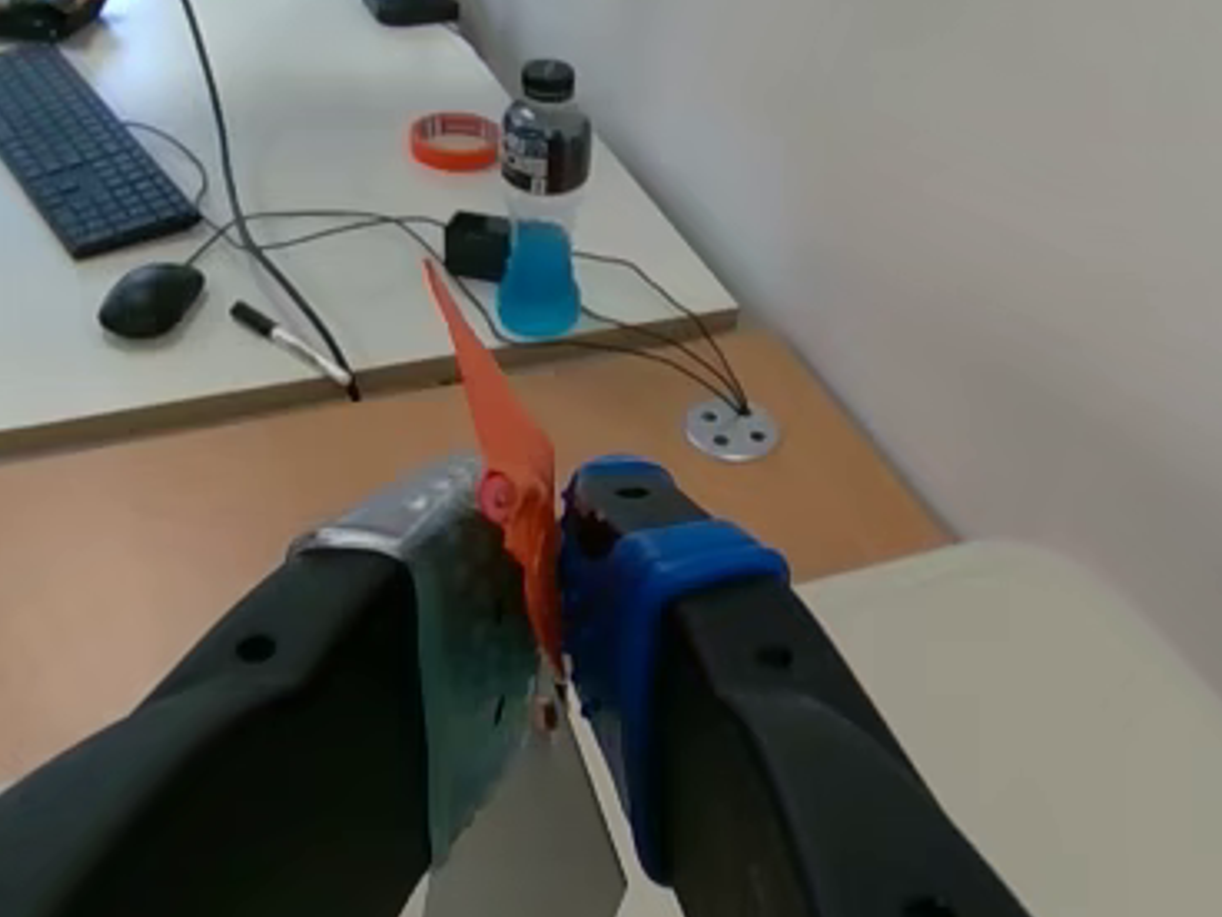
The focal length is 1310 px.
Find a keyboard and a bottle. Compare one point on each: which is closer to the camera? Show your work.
Keyboard: at (51, 131), depth ≈ 120.8 cm
Bottle: at (546, 147), depth ≈ 95.5 cm
Depths: 95.5 < 120.8
Answer: bottle
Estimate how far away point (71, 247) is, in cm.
108.2
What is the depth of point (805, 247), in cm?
105.1
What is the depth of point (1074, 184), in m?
0.767
